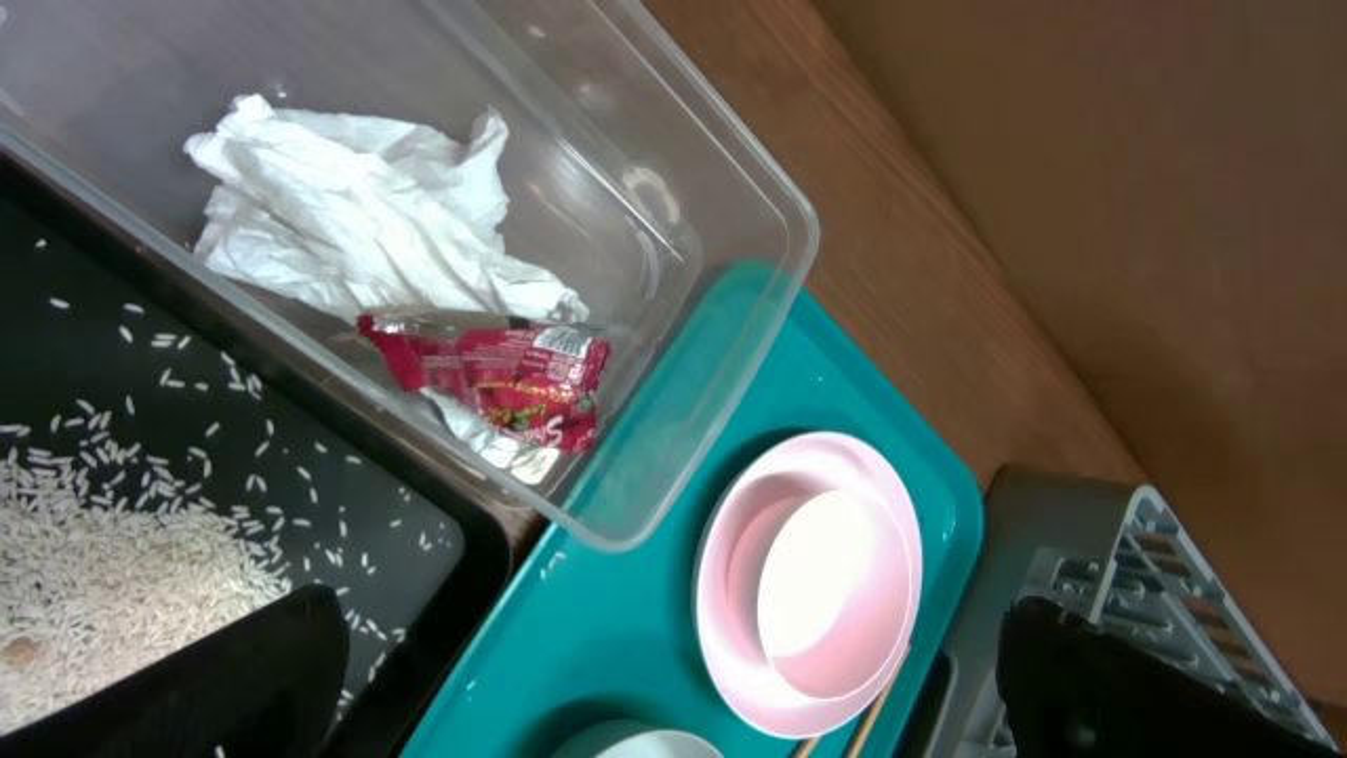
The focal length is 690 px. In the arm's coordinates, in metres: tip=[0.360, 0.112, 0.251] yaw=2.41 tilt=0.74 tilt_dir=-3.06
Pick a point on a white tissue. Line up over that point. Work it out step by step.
White tissue: pixel (358, 203)
Going straight down, the gripper lands at: (376, 477)
Gap right in the image ≈ -0.017 m
Gap up in the image ≈ 0.113 m
Image right, in the arm's axes = (cos(yaw), sin(yaw)) = (cos(2.41), sin(2.41)) = (-0.744, 0.668)
Image up, in the arm's axes = (-sin(yaw), cos(yaw)) = (-0.668, -0.744)
Move = gap right × image right + gap up × image up = -0.017 × (-0.744, 0.668) + 0.113 × (-0.668, -0.744) = (-0.063, -0.095) m
Goal = tip + move = (0.360, 0.112) + (-0.063, -0.095) = (0.297, 0.017) m
Length of the move = √((-0.063)² + (-0.095)²) = 0.114 m
Lined up already (within 0.02 m)? 0.114 ≥ 0.02, so no
